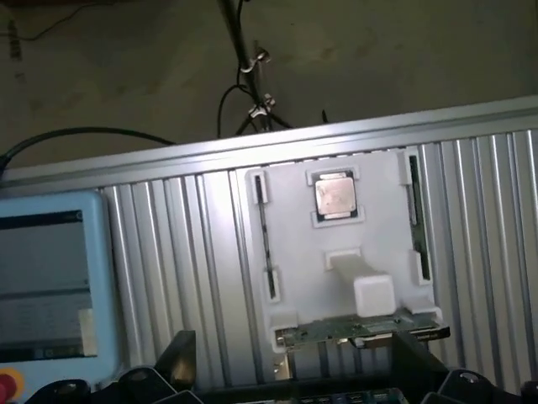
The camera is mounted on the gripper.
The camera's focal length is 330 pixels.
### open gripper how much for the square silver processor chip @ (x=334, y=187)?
about 43 mm

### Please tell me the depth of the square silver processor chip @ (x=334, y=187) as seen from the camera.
about 364 mm

